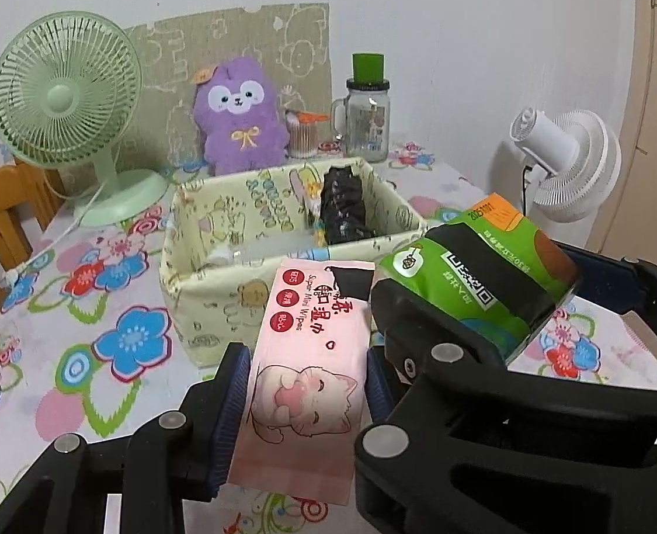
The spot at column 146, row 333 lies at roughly 307 millimetres from the camera.
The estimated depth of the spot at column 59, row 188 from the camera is 552 millimetres.
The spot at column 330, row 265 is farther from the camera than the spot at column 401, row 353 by 57 millimetres.
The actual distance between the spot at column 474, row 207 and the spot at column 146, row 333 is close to 302 millimetres.
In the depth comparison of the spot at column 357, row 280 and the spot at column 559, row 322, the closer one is the spot at column 357, row 280.
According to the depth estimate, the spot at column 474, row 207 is 133 millimetres from the camera.
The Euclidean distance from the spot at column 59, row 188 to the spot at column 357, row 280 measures 696 millimetres.
